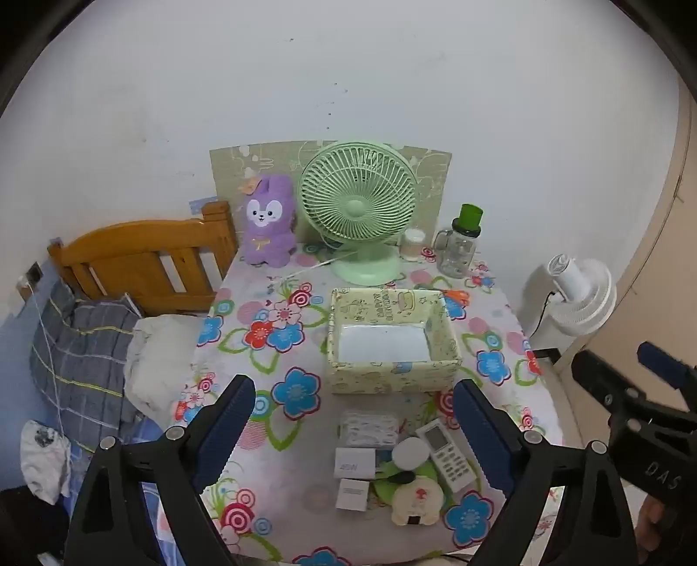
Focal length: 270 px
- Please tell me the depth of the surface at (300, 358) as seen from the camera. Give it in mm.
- Somewhere near 471 mm.
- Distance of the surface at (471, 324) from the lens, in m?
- 0.544 m, roughly.
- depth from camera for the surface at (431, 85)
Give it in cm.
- 43.2 cm from the camera.
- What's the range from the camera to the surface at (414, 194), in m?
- Depth: 0.429 m.
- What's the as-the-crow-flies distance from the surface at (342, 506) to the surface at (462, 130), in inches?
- It comes to 30.6 in.
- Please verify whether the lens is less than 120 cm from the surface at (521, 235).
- yes
